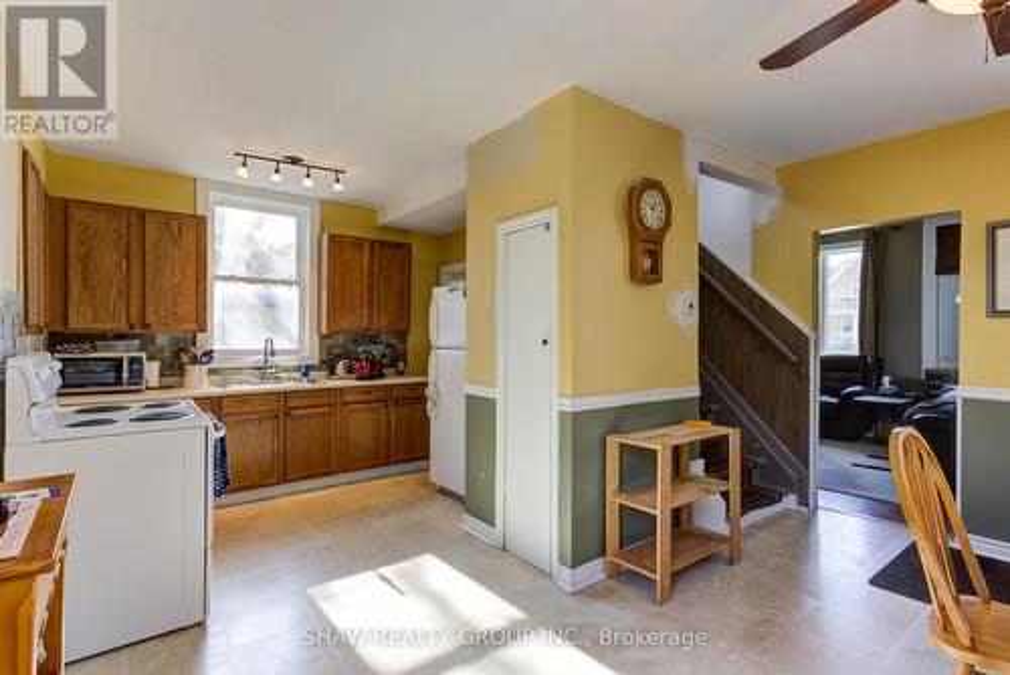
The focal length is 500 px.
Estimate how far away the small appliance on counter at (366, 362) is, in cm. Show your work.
Opposite edges: (368, 349), (368, 380)
True size ≈ 30.2 cm
Apparent size = 380 - 349 = 31 px
Depth = focal length * true size / apparent size = 500 * 30.2 / 31 = 487.1 cm
